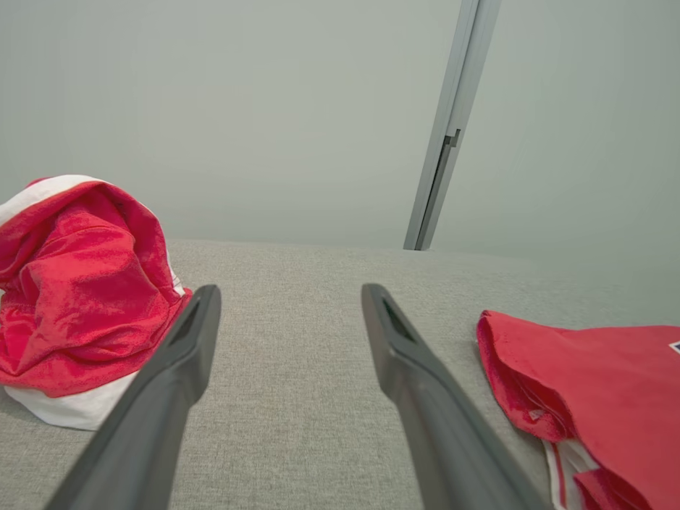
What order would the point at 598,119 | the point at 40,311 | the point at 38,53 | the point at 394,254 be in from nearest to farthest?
1. the point at 40,311
2. the point at 394,254
3. the point at 38,53
4. the point at 598,119

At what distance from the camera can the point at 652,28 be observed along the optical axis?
693mm

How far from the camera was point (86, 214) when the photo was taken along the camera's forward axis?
224mm

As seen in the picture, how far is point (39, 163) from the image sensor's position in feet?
2.011

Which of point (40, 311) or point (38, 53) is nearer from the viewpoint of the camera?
point (40, 311)

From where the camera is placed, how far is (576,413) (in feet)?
0.721

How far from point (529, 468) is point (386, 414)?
0.288 ft

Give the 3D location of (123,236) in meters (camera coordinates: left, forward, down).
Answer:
(0.148, 0.228, -0.013)

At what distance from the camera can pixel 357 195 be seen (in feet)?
2.479

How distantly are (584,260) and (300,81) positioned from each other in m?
0.777

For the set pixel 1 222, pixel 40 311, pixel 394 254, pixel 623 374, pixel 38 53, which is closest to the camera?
pixel 40 311

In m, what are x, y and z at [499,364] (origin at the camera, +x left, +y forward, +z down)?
(-0.117, 0.272, 0.082)

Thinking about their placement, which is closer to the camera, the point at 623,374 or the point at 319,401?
the point at 319,401

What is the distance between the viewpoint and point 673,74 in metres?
0.737

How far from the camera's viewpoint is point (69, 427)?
19.0 cm

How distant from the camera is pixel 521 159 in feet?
2.564

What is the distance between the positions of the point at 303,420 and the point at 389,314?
0.526 feet

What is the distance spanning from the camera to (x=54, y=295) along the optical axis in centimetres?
18.4

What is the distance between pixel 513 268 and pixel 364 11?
19.01 inches

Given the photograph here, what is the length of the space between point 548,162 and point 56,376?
891 mm

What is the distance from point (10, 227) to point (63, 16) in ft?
1.787

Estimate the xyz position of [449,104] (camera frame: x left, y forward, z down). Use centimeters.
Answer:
(-20.6, 71.0, -28.5)
